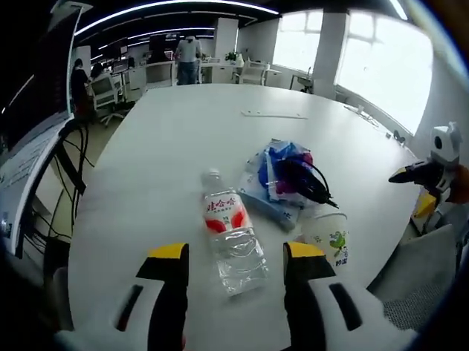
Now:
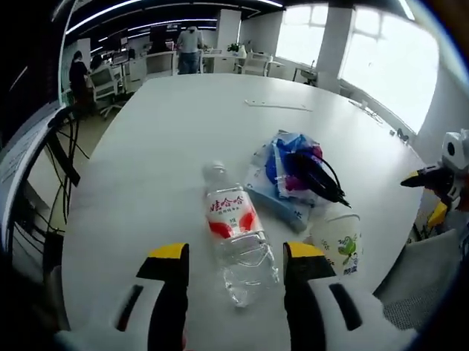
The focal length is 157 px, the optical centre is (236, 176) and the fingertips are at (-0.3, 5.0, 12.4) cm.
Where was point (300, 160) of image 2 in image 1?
[289, 167]
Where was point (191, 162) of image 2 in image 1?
[189, 170]
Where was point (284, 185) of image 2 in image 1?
[274, 189]
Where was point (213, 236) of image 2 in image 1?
[209, 232]
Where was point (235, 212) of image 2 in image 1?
[228, 211]
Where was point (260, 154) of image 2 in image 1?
[253, 162]
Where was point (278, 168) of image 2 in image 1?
[269, 174]
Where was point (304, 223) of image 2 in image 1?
[293, 223]
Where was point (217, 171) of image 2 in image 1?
[213, 178]
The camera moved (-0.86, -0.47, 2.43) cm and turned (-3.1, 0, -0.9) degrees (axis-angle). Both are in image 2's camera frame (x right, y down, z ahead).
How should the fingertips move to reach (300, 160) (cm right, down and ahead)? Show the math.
In image 1: (289, 167)
Lens distortion: too large to triangulate
Depth ≈ 22.8 cm
Right of the camera ≈ 9.9 cm
Down from the camera ≈ -2.4 cm
Offset = (right, down, depth) - fingertips = (9.9, -2.4, 22.8) - (-0.3, 5.0, 12.4) = (10.2, -7.4, 10.4) cm
Would the fingertips close on that exact spot? no
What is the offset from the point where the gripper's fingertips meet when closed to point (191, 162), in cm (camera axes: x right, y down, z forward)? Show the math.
In image 1: (189, 170)
Lens distortion: small
Without the rotation = (189, 170) rotated by (3.1, 0, 0.9) degrees = (189, 161)
Parallax in x = 189 - 191 = -2 px, too small to triangulate
Depth ≈ 26.0 cm
Right of the camera ≈ -7.7 cm
Down from the camera ≈ -2.3 cm
Offset = (right, down, depth) - fingertips = (-7.7, -2.3, 26.0) - (-0.3, 5.0, 12.4) = (-7.4, -7.3, 13.6) cm
Would the fingertips close on that exact spot? no
